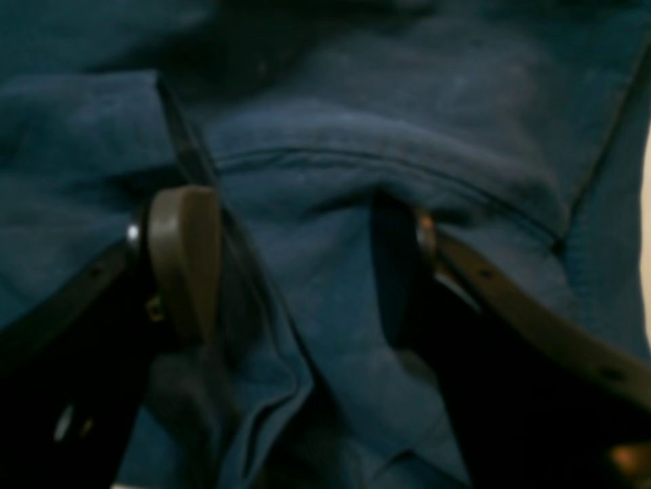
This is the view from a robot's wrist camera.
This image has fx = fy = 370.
### What's the distance from my viewpoint to point <622, 195>? No need to be exact. Tell me briefly.
Somewhere near 13 cm.

### What's the distance from my viewpoint to point <99, 210>? No need to be exact. Tell me briefly.
Somewhere near 10 cm.

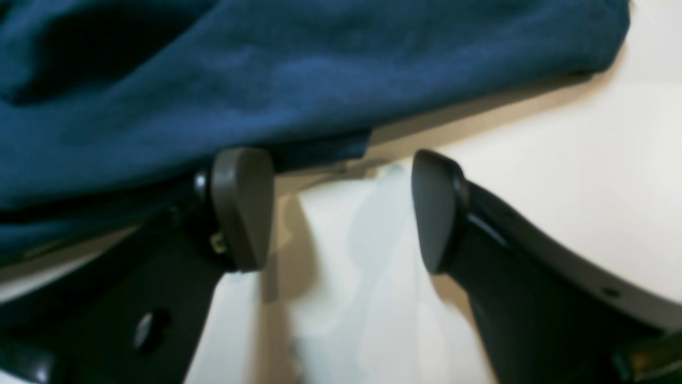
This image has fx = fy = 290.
### What's the distance from my viewpoint to point <651, 144>? No need to be exact. Tell me briefly.
Somewhere near 12 cm.

### What's the distance from my viewpoint to point <370, 149>? No need to be exact. Tell me briefly.
Somewhere near 12 cm.

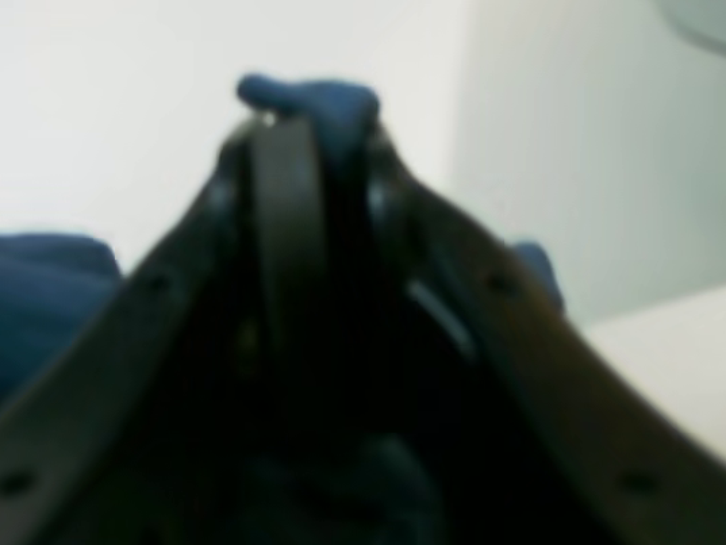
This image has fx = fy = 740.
### What's the distance from my viewpoint to point <630, 84>? No need to be exact. Tell me briefly.
Somewhere near 31 cm.

### What's the distance from my viewpoint to point <613, 281>? No need to be exact. Tell me briefly.
Somewhere near 29 cm.

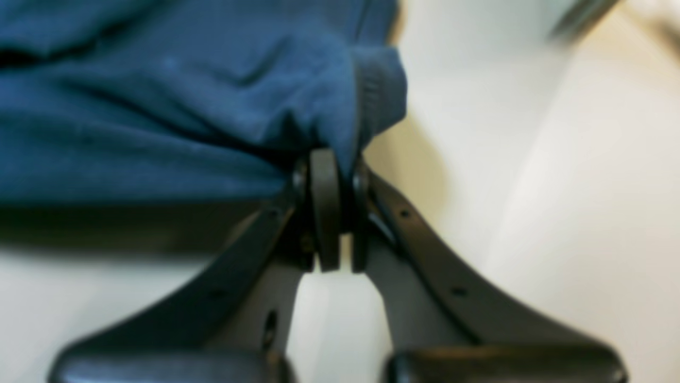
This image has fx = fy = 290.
### What's the distance from my viewpoint to point <586, 215>? No need to be exact. Tell me briefly.
Somewhere near 18 cm.

### What's the distance from my viewpoint to point <632, 221>? No need to be exact. Tell me briefly.
Somewhere near 18 cm.

